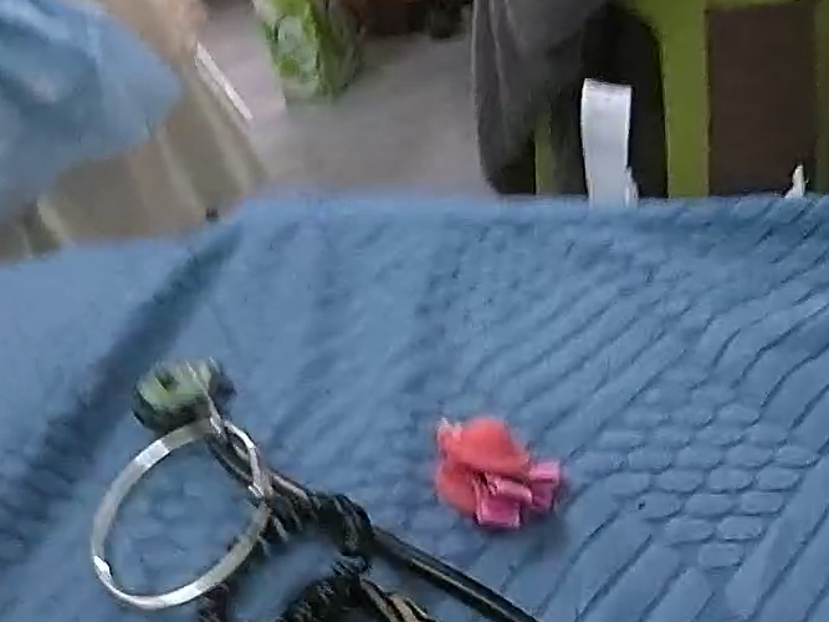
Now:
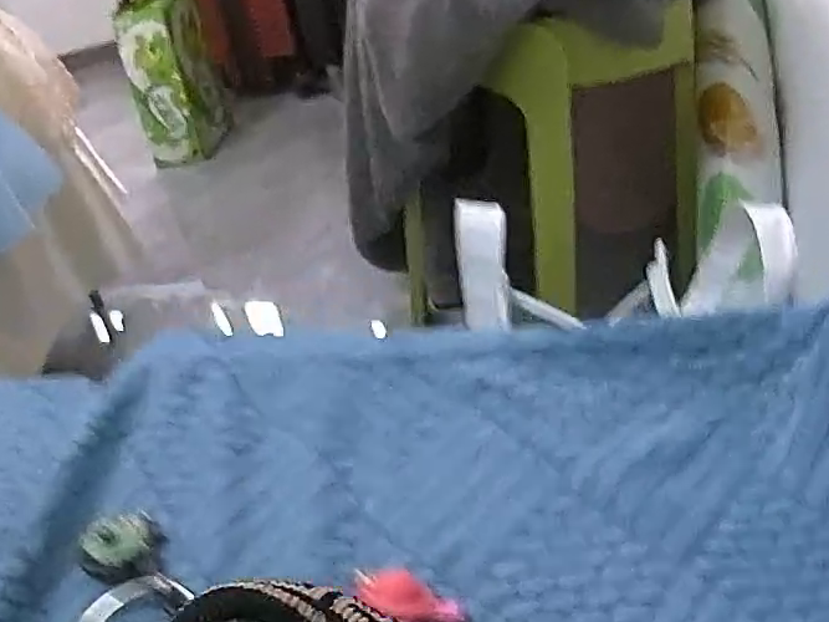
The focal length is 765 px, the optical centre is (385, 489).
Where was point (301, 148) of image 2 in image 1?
[434, 90]
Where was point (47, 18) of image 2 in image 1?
out of view
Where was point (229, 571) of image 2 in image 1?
[297, 424]
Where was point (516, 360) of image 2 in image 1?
[641, 230]
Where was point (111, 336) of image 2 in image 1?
hidden
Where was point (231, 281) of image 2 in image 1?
hidden
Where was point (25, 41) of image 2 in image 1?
out of view
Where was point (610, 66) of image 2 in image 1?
out of view
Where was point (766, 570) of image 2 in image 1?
out of view
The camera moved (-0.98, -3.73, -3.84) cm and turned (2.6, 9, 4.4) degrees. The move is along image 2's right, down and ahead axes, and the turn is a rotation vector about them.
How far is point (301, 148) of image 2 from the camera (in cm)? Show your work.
In image 1: (434, 90)
Lens distortion: too large to triangulate
Depth by eye: about 135.9 cm
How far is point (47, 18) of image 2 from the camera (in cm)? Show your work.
In image 1: out of view, so can't triangulate
Depth by eye: about 191.3 cm
